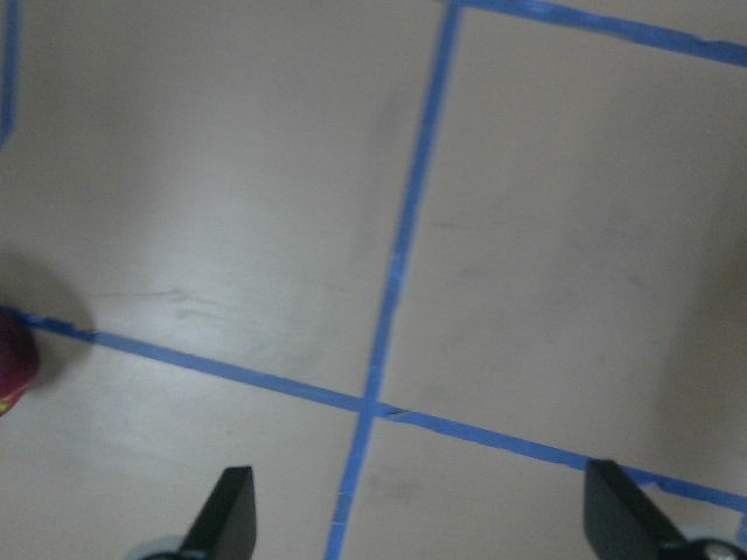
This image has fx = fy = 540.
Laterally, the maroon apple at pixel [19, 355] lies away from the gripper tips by twenty-three centimetres to the left.
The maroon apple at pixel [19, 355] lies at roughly thirty-three centimetres from the camera.
